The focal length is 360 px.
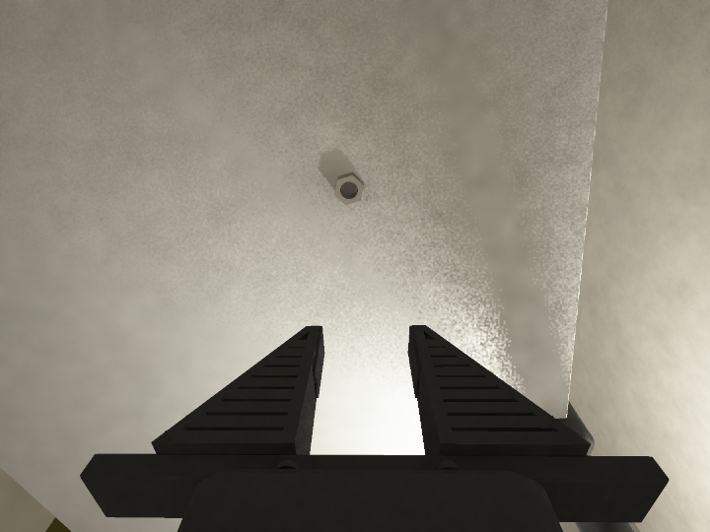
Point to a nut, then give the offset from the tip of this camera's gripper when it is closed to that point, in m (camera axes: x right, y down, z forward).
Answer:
(344, 196), offset (-0.014, -0.094, 0.214)

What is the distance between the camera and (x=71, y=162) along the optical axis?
0.338 meters

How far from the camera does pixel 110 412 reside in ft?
1.646

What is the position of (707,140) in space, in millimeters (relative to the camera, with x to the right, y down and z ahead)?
(514, -183, 519)

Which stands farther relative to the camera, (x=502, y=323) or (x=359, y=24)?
(x=502, y=323)

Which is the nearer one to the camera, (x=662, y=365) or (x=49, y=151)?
(x=49, y=151)

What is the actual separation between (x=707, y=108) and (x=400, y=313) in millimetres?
539

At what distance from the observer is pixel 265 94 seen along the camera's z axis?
310 mm

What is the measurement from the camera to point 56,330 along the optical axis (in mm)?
433

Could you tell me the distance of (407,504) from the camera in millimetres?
67

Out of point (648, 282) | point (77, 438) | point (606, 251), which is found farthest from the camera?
point (606, 251)

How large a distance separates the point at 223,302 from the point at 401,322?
0.211m

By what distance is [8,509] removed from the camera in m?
1.925

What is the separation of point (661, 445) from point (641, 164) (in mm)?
583

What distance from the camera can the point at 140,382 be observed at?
1.556ft

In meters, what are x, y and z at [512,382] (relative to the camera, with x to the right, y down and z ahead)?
(0.209, 0.155, 0.472)

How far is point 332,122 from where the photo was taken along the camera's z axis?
12.65 inches

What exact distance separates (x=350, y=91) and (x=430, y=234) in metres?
0.159
